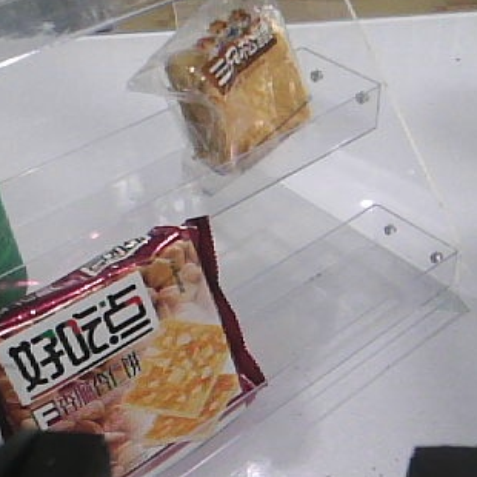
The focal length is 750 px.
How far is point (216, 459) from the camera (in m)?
0.44
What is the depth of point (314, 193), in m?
0.63
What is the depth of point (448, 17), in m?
0.84
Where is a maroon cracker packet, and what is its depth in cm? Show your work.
Position in the image: (126, 350)
Endpoints: (1, 427), (230, 305)
Size in the image = √((230 − 1)² + (427 − 305)²) = 259 px
True size ≈ 13.7 cm
Depth = focal length × true size / size in the image = 750 × 13.7 / 259 = 39.7 cm
